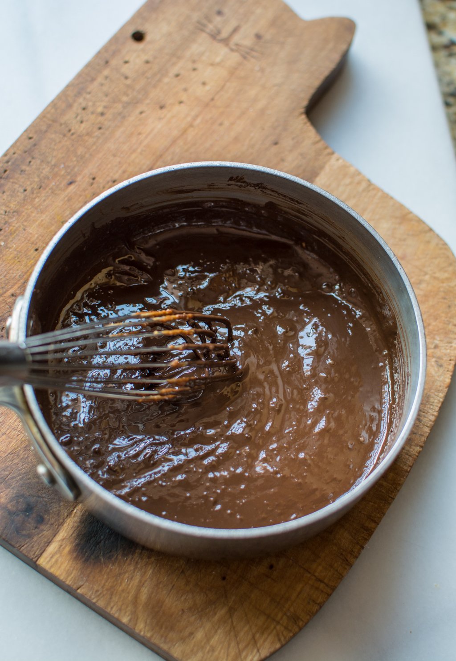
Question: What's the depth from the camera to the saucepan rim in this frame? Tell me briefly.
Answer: About 37.9 centimeters.

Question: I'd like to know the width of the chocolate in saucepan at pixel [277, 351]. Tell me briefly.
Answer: Around 17.9 centimeters across.

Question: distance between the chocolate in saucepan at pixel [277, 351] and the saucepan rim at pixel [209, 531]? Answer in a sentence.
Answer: I get 12.0 centimeters.

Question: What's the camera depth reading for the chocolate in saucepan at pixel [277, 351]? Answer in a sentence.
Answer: It's about 46.9 centimeters away.

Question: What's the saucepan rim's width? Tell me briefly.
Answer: Close to 16.9 centimeters.

